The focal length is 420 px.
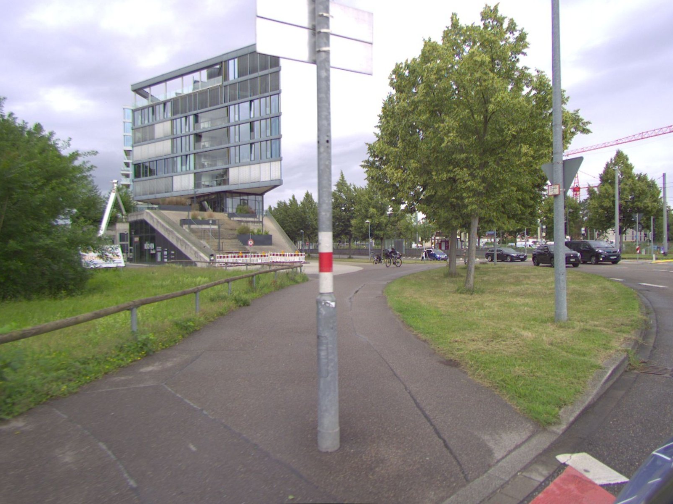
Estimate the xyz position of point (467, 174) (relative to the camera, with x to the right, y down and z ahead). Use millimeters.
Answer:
(3940, -2227, 12574)

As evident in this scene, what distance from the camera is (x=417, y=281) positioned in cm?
1872

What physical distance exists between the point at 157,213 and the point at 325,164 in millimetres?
51866

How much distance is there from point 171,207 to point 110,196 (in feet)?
79.5

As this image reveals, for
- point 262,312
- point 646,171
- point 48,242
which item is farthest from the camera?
point 646,171

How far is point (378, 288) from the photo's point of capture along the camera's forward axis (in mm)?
15566

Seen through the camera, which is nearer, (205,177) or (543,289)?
(543,289)

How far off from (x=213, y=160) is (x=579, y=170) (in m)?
63.9

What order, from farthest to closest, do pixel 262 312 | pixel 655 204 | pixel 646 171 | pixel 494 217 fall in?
pixel 646 171, pixel 655 204, pixel 494 217, pixel 262 312

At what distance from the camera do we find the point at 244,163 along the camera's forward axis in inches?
2297

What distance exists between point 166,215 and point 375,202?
2649 centimetres

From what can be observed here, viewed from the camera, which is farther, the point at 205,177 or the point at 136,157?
the point at 136,157

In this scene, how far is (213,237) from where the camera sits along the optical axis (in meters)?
45.4

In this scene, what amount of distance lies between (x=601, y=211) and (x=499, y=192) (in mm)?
59140

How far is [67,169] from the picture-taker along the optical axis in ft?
54.0

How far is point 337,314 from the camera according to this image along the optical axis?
946 centimetres

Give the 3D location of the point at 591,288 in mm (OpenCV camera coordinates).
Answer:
(7884, 1092, 13059)

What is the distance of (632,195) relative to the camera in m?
60.1

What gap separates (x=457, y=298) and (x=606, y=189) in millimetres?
60864

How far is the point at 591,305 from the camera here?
379 inches

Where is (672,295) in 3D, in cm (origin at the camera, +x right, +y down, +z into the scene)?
(948, 117, 1195)

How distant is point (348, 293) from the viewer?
46.0 feet

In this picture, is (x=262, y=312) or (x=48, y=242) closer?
(x=262, y=312)
